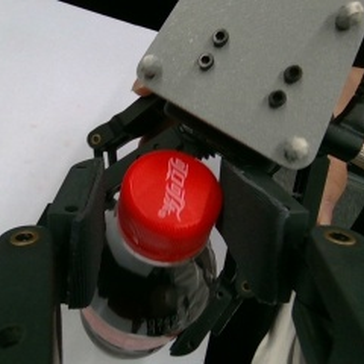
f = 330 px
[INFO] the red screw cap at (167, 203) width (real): 2.7 centimetres
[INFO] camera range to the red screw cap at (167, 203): 9.2 centimetres
